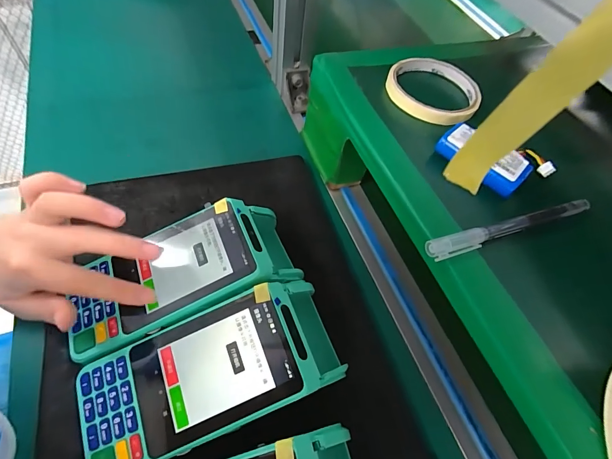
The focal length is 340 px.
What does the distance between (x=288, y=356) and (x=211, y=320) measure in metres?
0.06

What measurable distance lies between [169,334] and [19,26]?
2.946ft

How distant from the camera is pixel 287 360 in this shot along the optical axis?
211 mm

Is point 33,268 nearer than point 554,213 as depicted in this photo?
Yes

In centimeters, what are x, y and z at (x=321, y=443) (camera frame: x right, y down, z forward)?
(0.9, 12.9, 20.2)

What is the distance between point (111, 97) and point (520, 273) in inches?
19.57

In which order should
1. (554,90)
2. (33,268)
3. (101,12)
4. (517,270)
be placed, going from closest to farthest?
(554,90) → (33,268) → (517,270) → (101,12)

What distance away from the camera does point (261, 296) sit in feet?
0.74

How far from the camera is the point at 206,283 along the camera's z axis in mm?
240

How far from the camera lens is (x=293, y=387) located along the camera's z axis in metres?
0.20

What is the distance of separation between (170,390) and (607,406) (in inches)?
9.67

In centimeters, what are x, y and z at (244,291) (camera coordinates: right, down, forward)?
(-4.2, 4.3, 23.1)

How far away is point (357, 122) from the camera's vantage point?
0.967 ft

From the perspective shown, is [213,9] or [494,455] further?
[213,9]

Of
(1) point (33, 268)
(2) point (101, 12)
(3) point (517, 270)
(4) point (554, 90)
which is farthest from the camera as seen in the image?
(2) point (101, 12)

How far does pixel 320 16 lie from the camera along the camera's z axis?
879 millimetres

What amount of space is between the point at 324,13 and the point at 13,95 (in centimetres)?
86.1

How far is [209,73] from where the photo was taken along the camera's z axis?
46.9 centimetres

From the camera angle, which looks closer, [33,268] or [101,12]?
[33,268]

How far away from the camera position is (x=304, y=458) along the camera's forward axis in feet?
0.60

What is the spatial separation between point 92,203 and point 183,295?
0.273ft

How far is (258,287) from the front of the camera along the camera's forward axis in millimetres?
230

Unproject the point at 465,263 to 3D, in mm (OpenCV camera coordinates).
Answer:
(104, 22, 218)
